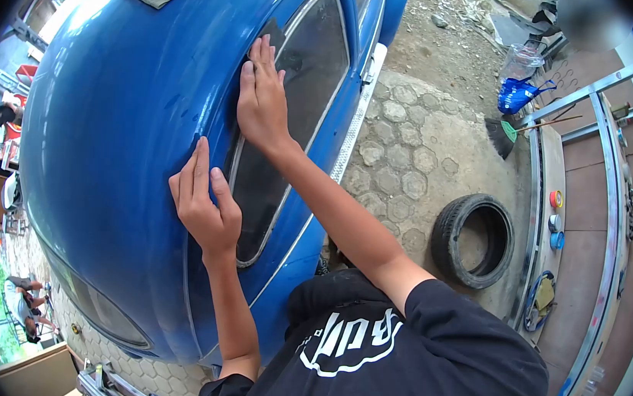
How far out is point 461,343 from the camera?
0.515 ft

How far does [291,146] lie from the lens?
0.999 feet

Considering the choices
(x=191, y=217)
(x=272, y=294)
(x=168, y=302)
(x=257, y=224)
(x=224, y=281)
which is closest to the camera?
(x=191, y=217)

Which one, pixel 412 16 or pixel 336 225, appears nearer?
pixel 336 225

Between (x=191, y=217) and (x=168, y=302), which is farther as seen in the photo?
(x=168, y=302)

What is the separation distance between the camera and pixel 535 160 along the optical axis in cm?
120.9

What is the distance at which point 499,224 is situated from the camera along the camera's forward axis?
1.249 meters

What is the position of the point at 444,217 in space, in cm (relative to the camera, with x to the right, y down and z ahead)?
(80.4, 11.1, 132.5)

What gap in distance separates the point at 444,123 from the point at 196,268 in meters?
1.805

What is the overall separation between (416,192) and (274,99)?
139.9cm

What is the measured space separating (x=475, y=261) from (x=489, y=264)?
4.74 inches

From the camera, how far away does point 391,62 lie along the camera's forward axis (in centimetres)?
165.8

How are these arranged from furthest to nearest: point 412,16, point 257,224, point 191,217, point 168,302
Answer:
point 412,16 → point 257,224 → point 168,302 → point 191,217

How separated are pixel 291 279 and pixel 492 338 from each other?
2.145ft

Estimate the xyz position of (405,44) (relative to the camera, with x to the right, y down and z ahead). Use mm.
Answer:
(786, -1390, 1679)

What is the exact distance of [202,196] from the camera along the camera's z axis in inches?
9.59

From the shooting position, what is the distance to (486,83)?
1.661 meters

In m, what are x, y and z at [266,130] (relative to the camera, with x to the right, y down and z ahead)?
(-0.061, -0.084, 0.277)

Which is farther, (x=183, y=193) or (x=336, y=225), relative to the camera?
(x=336, y=225)

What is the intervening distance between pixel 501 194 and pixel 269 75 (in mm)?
1927

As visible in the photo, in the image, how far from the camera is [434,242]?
4.463ft

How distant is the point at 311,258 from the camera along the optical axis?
80.2cm

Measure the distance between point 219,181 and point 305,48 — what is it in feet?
1.035
